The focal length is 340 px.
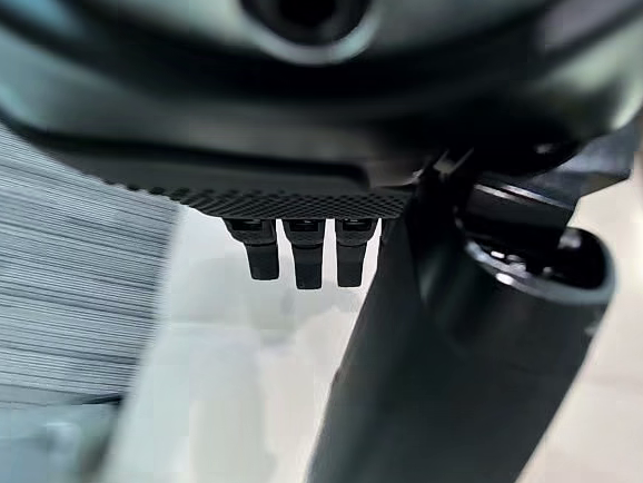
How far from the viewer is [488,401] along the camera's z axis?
61 millimetres

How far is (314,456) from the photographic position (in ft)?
0.33

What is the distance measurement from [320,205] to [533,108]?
0.169ft

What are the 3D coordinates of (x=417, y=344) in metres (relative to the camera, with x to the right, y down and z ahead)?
(0.019, 0.021, 0.065)

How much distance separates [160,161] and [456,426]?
7.7cm

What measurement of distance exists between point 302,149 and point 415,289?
34 millimetres

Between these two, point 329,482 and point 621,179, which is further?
point 329,482

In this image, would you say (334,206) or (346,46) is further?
(334,206)

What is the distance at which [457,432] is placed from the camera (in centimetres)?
6.6

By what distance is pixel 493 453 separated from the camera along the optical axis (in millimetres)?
66

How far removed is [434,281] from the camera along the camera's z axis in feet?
0.20

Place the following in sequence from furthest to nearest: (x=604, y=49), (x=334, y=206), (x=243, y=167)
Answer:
(x=334, y=206), (x=243, y=167), (x=604, y=49)

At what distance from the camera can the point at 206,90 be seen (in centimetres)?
5.1

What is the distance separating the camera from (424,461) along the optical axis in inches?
2.83

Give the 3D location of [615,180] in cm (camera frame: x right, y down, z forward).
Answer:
(5.6, -1.2, 6.0)

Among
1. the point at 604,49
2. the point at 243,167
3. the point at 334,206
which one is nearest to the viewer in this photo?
the point at 604,49

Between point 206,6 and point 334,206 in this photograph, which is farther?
point 334,206

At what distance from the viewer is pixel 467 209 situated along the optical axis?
2.38 inches

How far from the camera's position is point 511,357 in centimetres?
5.6

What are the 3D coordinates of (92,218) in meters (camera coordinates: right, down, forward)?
(-0.401, -0.039, 0.631)

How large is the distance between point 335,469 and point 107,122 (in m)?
0.09

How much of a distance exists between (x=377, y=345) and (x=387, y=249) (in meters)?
0.02

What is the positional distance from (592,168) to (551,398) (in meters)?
0.04
